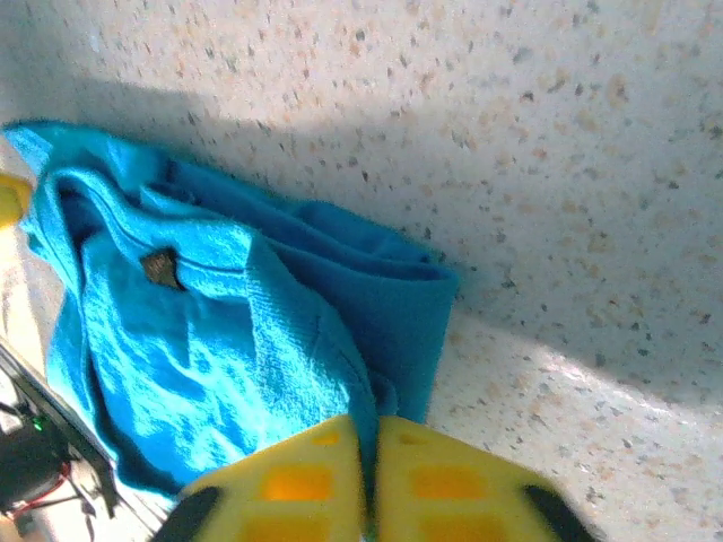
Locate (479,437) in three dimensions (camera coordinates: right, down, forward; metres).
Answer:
(0.033, 0.046, 0.125)

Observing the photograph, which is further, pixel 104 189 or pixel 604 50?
pixel 104 189

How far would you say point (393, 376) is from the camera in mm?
110

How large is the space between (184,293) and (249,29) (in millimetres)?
84

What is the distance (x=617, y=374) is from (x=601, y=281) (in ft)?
0.071

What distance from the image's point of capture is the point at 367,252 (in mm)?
120

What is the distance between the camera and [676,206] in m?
0.082

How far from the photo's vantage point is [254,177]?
151mm

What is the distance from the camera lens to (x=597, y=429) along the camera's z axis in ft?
0.339

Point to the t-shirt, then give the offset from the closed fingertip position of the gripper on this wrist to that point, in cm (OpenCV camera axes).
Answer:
(203, 339), offset (-4.9, -1.5, 3.9)

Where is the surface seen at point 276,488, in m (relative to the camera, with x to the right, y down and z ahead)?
(-0.014, 0.034, 0.070)

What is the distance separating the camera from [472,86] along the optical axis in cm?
9.8

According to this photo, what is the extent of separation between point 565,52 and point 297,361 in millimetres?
85

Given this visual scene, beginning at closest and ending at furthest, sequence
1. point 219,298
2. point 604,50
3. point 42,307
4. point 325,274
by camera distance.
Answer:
point 604,50 → point 325,274 → point 219,298 → point 42,307

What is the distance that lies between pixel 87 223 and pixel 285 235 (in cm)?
10.4

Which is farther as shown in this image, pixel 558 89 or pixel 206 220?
pixel 206 220

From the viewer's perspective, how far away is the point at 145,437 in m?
0.176

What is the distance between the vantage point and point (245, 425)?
0.135m
